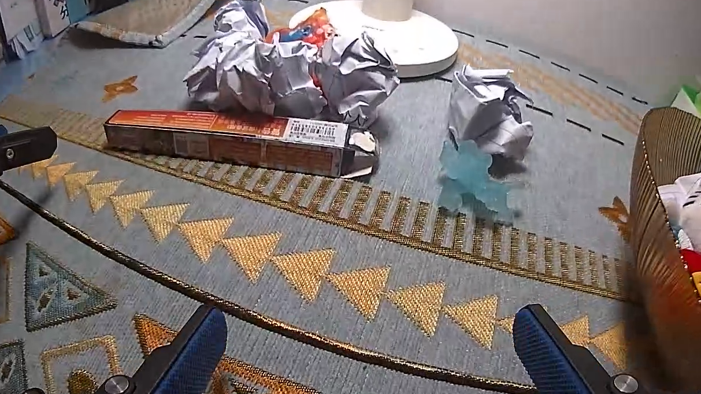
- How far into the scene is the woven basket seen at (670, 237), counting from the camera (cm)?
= 10.0
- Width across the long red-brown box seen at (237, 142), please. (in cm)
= 2.8
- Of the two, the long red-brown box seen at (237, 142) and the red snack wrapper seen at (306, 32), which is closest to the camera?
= long red-brown box
